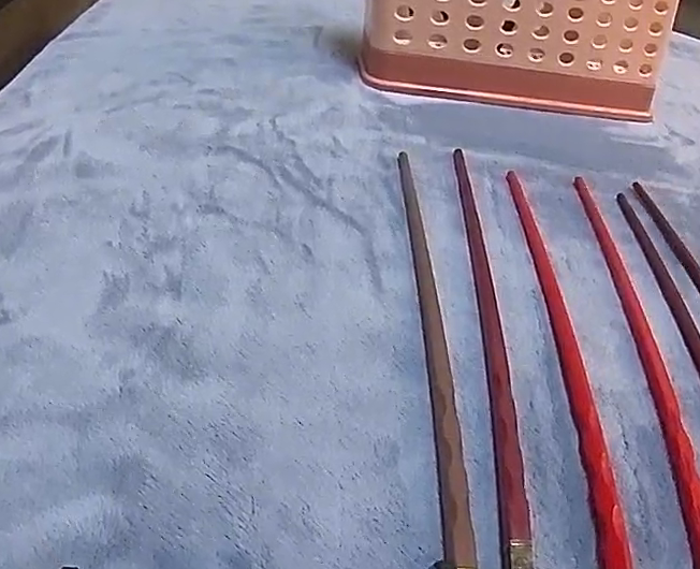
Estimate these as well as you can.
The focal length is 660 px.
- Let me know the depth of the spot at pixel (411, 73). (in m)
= 0.362
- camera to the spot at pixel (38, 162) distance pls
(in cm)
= 28.8
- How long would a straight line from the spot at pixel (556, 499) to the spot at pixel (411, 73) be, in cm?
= 25.8
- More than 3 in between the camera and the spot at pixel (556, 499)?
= yes
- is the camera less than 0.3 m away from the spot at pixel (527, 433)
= yes
